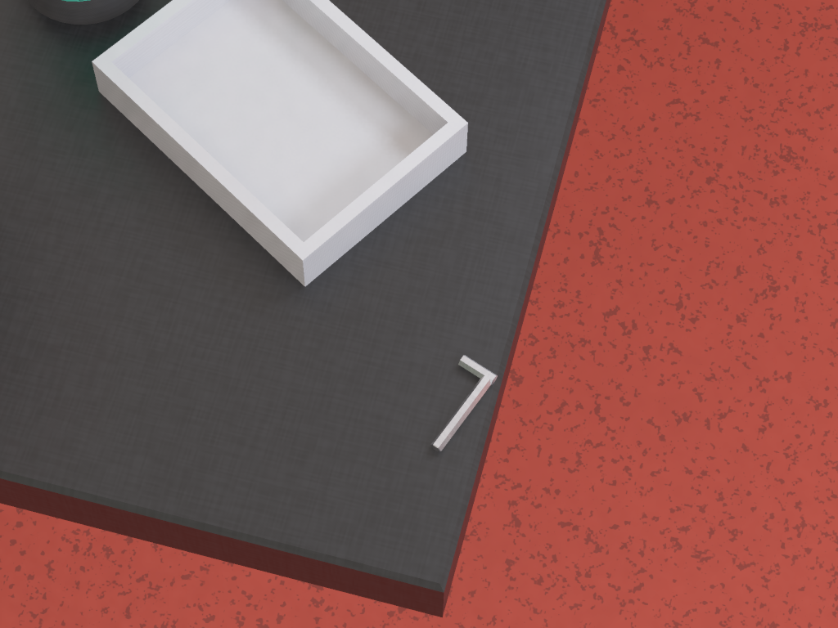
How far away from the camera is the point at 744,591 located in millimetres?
1409

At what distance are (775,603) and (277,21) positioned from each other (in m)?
0.757

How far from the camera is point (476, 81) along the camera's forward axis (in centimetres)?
76.6

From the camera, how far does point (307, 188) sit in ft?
2.437

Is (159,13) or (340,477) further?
(159,13)

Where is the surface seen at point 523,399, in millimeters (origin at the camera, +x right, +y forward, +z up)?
(73, 1469, -60)

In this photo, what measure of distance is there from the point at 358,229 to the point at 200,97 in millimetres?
81

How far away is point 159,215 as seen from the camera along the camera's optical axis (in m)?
0.741

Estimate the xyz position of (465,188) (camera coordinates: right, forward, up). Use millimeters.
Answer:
(16, 747, 44)

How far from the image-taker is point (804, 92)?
1.582m

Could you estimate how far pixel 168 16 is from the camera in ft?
2.474

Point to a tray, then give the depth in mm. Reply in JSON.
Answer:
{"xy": [283, 119], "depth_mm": 755}

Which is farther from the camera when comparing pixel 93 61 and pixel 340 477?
pixel 93 61

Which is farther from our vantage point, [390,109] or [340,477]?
[390,109]

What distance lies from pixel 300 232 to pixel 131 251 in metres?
0.059

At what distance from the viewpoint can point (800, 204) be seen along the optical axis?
154.0 cm

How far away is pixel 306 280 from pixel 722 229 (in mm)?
846

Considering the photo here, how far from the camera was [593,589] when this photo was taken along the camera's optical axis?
1408mm
